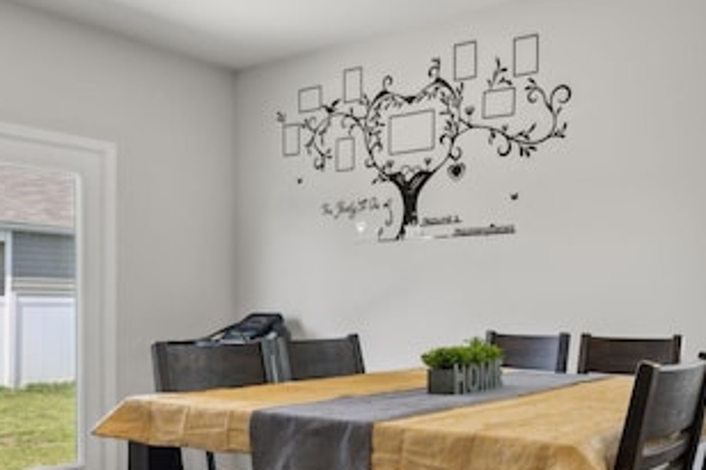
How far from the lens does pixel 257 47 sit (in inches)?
188

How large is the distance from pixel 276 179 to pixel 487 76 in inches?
61.8

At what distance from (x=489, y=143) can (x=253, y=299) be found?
1893 millimetres

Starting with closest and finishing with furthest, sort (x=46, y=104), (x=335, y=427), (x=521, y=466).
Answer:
(x=521, y=466) < (x=335, y=427) < (x=46, y=104)

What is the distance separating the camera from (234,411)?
1.89 metres

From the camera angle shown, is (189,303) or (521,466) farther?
(189,303)

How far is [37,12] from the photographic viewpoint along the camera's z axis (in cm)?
436

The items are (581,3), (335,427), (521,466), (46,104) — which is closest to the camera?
(521,466)

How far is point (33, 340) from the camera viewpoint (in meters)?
4.25

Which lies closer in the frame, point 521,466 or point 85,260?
point 521,466

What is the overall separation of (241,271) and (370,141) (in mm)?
1275

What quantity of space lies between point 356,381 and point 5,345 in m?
2.32

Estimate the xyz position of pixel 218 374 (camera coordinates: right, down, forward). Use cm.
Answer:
(-41, 45, 257)

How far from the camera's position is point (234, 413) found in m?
1.89

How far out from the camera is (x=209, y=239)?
16.5ft

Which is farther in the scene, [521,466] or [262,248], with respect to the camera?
[262,248]

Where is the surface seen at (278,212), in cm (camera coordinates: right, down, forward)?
(-42, -13, 490)

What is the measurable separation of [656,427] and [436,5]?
2976 mm

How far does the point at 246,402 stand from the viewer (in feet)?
6.73

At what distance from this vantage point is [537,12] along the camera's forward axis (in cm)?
376

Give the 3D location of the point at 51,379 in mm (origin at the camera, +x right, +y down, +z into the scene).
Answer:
(-1528, 762, 4317)

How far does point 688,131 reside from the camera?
10.4 ft

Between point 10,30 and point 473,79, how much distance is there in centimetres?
226
